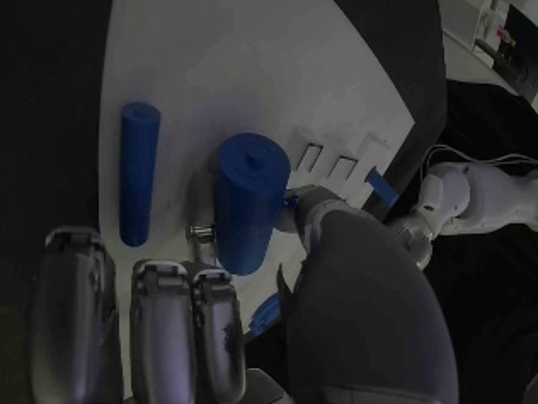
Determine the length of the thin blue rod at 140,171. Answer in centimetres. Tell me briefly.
Around 5 centimeters, longest side.

